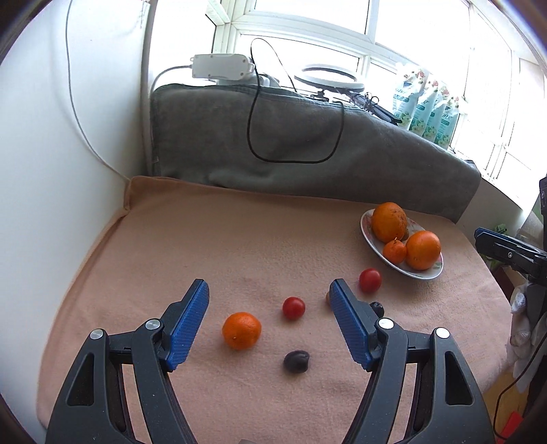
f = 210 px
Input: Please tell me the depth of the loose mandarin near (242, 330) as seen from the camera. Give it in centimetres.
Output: 16.7 centimetres.
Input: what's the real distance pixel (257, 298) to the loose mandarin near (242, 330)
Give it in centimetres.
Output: 6.6 centimetres.
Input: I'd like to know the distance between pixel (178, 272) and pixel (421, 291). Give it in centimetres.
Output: 35.9 centimetres.
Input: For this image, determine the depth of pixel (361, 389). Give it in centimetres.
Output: 14.8 centimetres.
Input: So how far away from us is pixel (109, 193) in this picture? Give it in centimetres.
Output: 25.8 centimetres.
